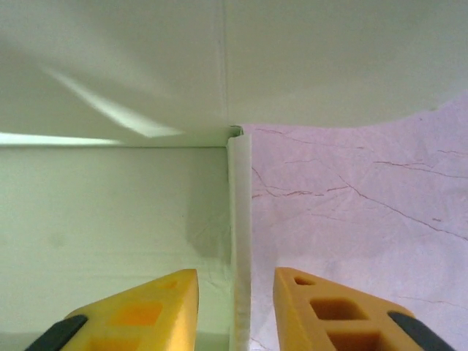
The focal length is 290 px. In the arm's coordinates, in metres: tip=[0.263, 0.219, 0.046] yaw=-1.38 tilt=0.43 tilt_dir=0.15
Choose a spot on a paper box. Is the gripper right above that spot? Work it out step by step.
Paper box: at (171, 195)
Going straight down, the gripper lands at: (234, 279)
Offset right in the image ≈ -0.027 m
Offset up in the image ≈ 0.027 m
Image right, in the arm's axes = (cos(yaw), sin(yaw)) = (cos(-1.38), sin(-1.38)) = (0.190, -0.982)
Image up, in the arm's axes = (-sin(yaw), cos(yaw)) = (0.982, 0.190)
Move = offset right × image right + offset up × image up = -0.027 × (0.190, -0.982) + 0.027 × (0.982, 0.190) = (0.021, 0.032) m
New position = tip + move = (0.263, 0.219) + (0.021, 0.032) = (0.284, 0.251) m
Length of the move = √(0.021² + 0.032²) = 0.038 m
Lined up (within 0.02 m)? 0.038 ≥ 0.02, so no
